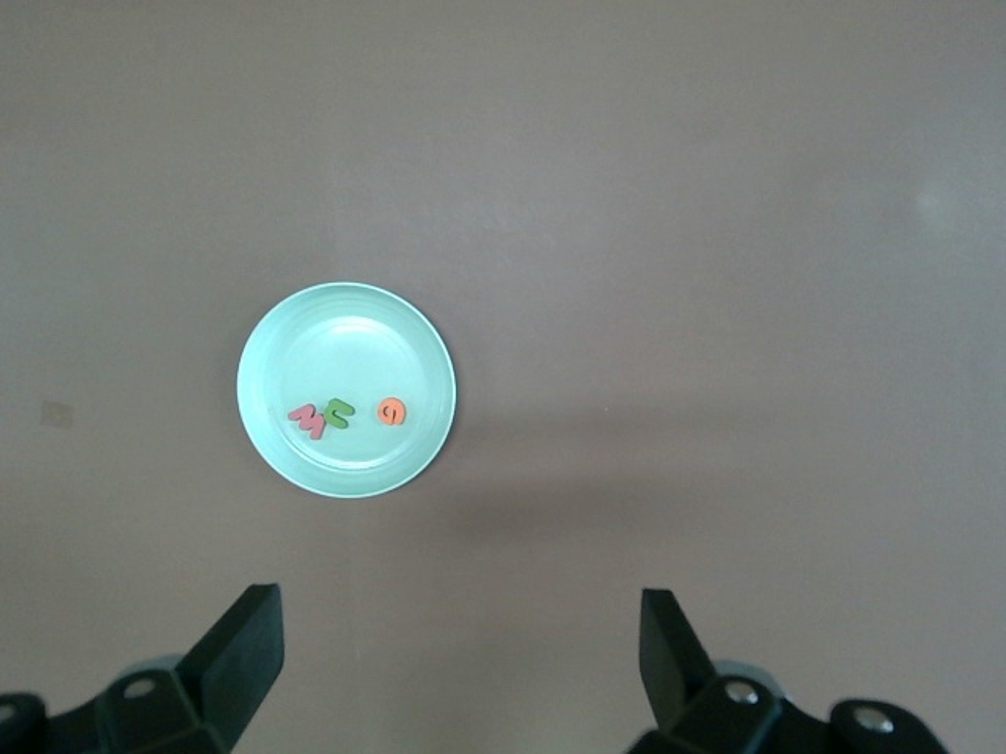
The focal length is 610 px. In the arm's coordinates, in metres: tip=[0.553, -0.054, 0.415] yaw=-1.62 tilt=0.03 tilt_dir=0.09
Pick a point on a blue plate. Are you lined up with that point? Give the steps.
Blue plate: pixel (348, 391)
Where the gripper would land: (493, 403)
Offset right in the image ≈ -0.137 m
Offset up in the image ≈ 0.014 m
Image right, in the arm's axes = (cos(yaw), sin(yaw)) = (cos(-1.62), sin(-1.62)) = (-0.049, -0.999)
Image up, in the arm's axes = (-sin(yaw), cos(yaw)) = (0.999, -0.049)
Move = offset right × image right + offset up × image up = -0.137 × (-0.049, -0.999) + 0.014 × (0.999, -0.049) = (0.021, 0.136) m
Goal = tip + move = (0.553, -0.054) + (0.021, 0.136) = (0.574, 0.082) m
Distance to move = √(0.021² + 0.136²) = 0.138 m
Lined up (within 0.02 m)? 0.138 ≥ 0.02, so no
